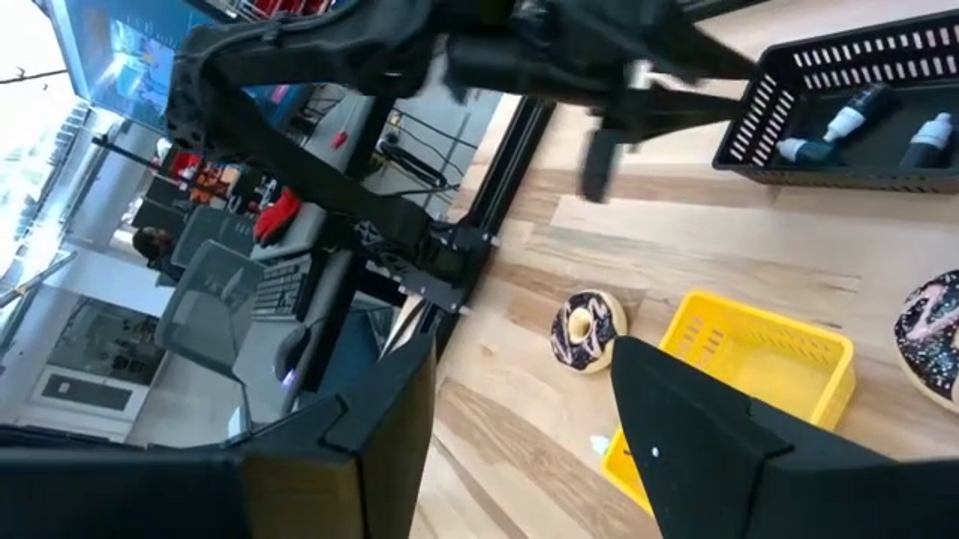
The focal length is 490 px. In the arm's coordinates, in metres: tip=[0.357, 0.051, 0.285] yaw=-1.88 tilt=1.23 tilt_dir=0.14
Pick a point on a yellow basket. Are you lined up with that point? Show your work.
Yellow basket: at (764, 352)
Going straight down, the gripper lands at: (942, 523)
Gap right in the picture: about -0.048 m
Gap up in the picture: about 0.119 m
Picture right, in the arm's axes = (cos(yaw), sin(yaw)) = (cos(-1.88), sin(-1.88)) = (-0.304, -0.953)
Picture up, in the arm's axes = (-sin(yaw), cos(yaw)) = (0.953, -0.304)
Move = gap right * picture right + gap up * picture up = -0.048 * (-0.304, -0.953) + 0.119 * (0.953, -0.304) = (0.128, 0.010) m
Target = tip + move = (0.357, 0.051) + (0.128, 0.010) = (0.485, 0.061) m
Distance to move = sqrt(0.128^2 + 0.010^2) = 0.128 m
Lined up (within 0.02 m)? 0.128 >= 0.02, so no
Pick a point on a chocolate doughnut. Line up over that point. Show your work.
Chocolate doughnut: at (591, 316)
Going straight down, the gripper lands at: (942, 523)
Gap right in the picture: about -0.173 m
Gap up in the picture: about 0.199 m
Picture right, in the arm's axes = (cos(yaw), sin(yaw)) = (cos(-1.88), sin(-1.88)) = (-0.304, -0.953)
Picture up, in the arm's axes = (-sin(yaw), cos(yaw)) = (0.953, -0.304)
Move = gap right * picture right + gap up * picture up = -0.173 * (-0.304, -0.953) + 0.199 * (0.953, -0.304) = (0.242, 0.104) m
Target = tip + move = (0.357, 0.051) + (0.242, 0.104) = (0.599, 0.155) m
Distance to move = sqrt(0.242^2 + 0.104^2) = 0.263 m
Lined up already (within 0.02 m)? 0.263 >= 0.02, so no
